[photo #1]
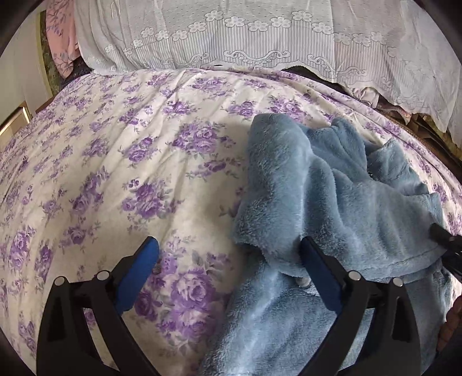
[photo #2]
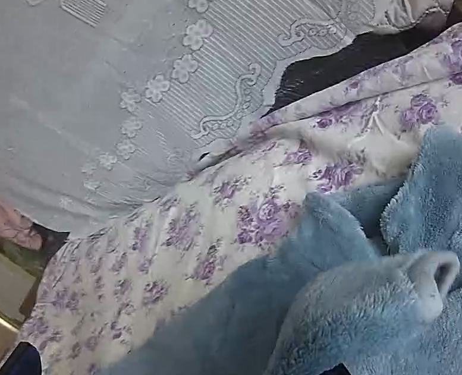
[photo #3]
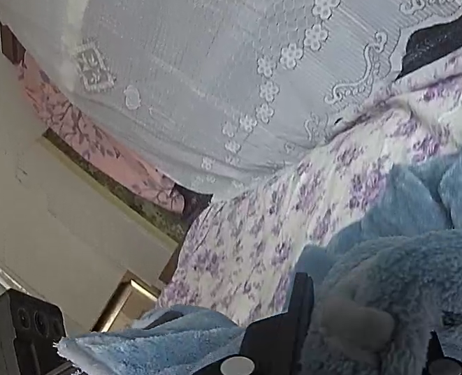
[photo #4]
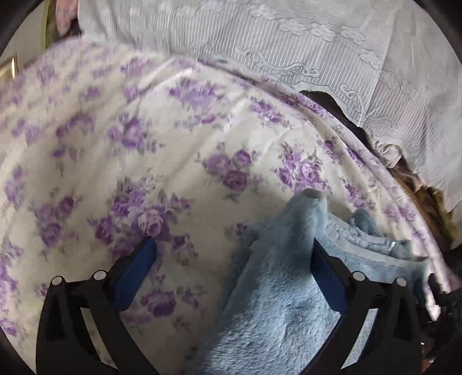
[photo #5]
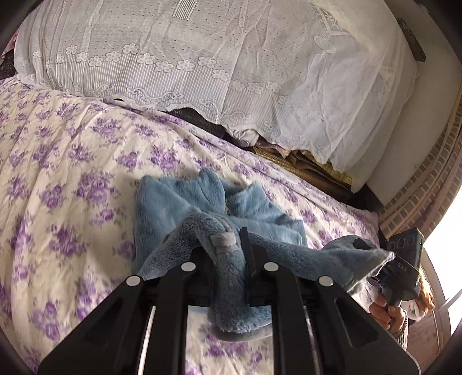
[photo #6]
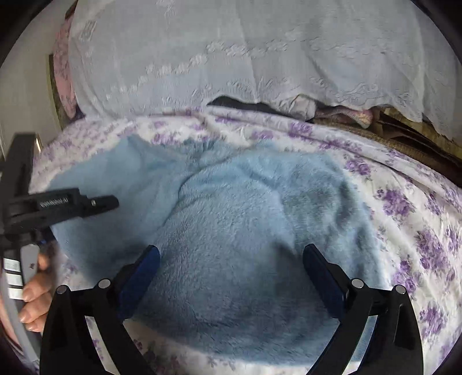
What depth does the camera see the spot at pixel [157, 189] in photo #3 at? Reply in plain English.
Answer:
171 centimeters or so.
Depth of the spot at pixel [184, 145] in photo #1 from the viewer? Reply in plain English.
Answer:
It's roughly 19 centimeters from the lens.
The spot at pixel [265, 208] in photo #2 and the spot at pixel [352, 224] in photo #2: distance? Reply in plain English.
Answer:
I get 14 centimeters.
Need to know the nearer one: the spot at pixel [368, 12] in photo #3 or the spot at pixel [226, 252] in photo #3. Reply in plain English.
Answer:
The spot at pixel [368, 12] in photo #3, it seems.
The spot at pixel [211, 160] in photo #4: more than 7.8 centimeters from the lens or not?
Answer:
Yes.
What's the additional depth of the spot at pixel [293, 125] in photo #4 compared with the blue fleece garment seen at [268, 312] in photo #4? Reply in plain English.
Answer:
Close to 13 centimeters.
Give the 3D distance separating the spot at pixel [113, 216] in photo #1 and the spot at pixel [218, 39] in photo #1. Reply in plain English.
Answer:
Roughly 50 centimeters in a straight line.
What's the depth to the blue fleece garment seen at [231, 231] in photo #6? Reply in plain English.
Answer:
The blue fleece garment seen at [231, 231] in photo #6 sits about 14 centimeters away.
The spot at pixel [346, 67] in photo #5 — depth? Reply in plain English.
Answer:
The spot at pixel [346, 67] in photo #5 sits about 42 centimeters away.
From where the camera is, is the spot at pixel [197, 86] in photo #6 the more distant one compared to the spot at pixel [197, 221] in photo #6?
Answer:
Yes.
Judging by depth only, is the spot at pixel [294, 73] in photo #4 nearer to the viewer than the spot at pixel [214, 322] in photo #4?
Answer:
No.
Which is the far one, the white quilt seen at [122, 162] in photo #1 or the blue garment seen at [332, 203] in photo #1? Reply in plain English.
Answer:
The white quilt is further away.
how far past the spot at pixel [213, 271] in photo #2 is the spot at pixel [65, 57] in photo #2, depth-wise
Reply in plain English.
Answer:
Around 20 centimeters, I think.
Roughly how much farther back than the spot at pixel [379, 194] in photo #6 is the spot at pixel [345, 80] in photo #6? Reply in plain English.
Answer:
The gap is 10 centimeters.
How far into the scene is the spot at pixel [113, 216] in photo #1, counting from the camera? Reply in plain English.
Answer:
Maybe 13 centimeters.
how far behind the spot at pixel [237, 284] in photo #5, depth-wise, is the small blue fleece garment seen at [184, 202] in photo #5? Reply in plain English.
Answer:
The small blue fleece garment seen at [184, 202] in photo #5 is farther by 20 centimeters.
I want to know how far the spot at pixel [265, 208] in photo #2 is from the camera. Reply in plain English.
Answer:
Roughly 38 centimeters from the viewpoint.
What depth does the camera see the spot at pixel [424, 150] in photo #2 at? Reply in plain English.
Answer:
Depth: 22 centimeters.
